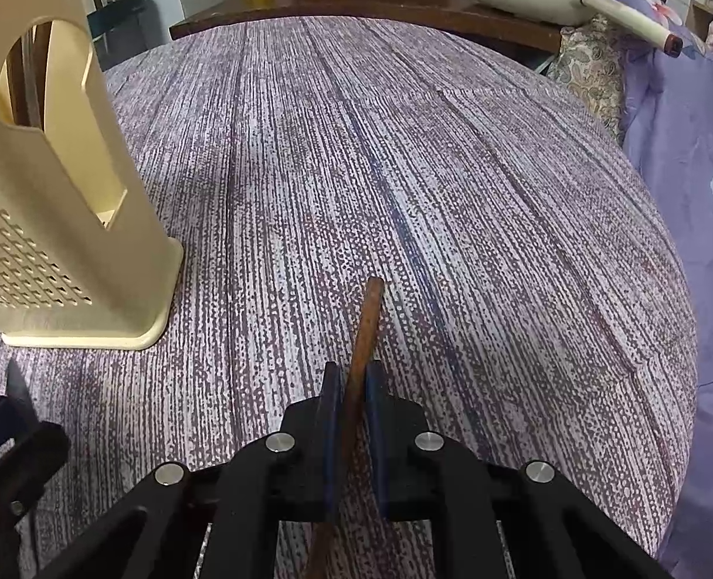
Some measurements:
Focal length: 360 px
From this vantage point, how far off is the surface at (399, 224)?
approximately 0.172 m

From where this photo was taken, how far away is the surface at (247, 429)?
approximately 0.120 m

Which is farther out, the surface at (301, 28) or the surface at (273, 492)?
the surface at (301, 28)

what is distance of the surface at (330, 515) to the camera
approximately 0.066 m

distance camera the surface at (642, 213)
approximately 0.174 m

